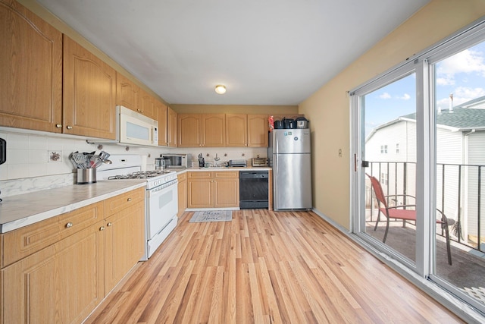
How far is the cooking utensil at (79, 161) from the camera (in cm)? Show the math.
Edges: (77, 151), (77, 168)
Physical size ≈ 16.2 cm
Apparent size = 168 - 151 = 17 px
Focal length ≈ 180 px
Distance = focal length · physical size / apparent size = 180 · 16.2 / 17 = 171.5 cm
